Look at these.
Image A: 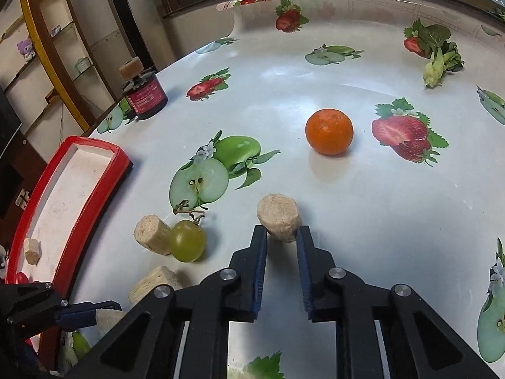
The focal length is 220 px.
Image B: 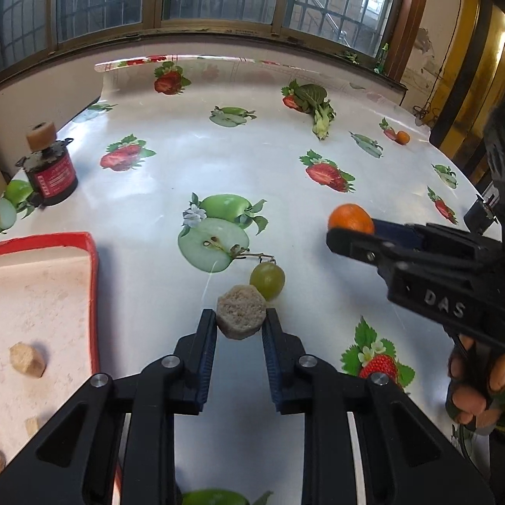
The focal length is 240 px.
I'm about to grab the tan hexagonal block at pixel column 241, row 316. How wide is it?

1.0 inches.

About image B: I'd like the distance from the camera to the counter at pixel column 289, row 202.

9.7 inches.

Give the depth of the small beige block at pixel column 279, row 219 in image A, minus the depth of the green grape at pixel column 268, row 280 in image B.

-2.0 inches.

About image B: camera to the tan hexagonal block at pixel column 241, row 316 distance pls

4.2 inches.

